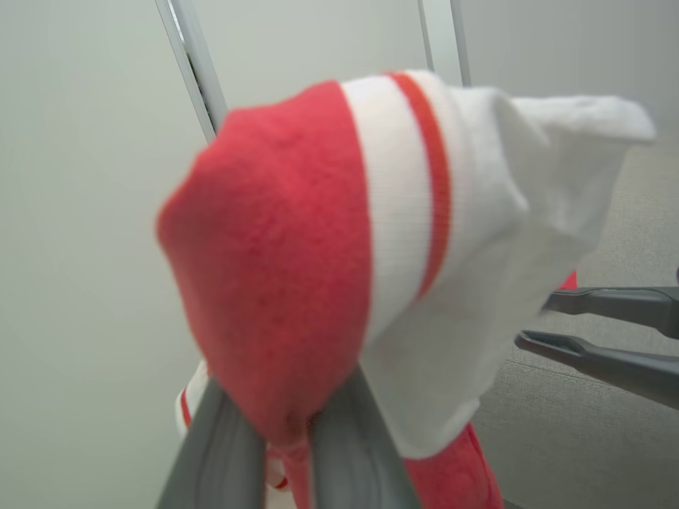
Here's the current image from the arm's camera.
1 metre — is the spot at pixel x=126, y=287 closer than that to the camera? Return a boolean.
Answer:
true
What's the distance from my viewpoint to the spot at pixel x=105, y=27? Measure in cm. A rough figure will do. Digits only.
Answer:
48
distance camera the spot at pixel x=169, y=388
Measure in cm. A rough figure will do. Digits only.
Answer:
62
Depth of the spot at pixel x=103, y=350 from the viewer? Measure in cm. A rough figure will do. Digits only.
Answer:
52
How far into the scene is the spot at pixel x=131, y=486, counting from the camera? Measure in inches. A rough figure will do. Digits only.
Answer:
22
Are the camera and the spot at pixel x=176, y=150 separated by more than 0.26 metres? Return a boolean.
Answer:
true
